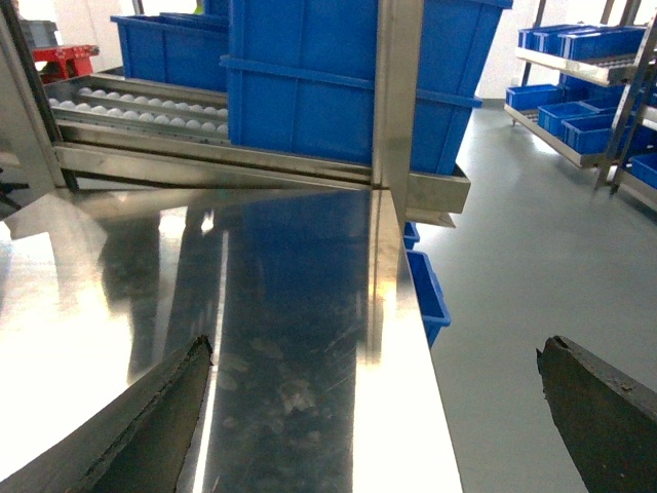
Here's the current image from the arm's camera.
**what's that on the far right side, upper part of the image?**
It's a metal shelving rack holding blue bins.

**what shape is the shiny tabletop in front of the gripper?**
It's a flat rectangle.

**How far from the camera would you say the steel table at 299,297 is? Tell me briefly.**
Close to 0.471 meters.

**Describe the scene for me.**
Two dark gripper fingers reach in from the bottom, over a shiny metal table with bright reflections. Behind it is a metal frame with large blue containers and what looks like a roller track. A grey floor runs along the right, past shelving with more blue bins.

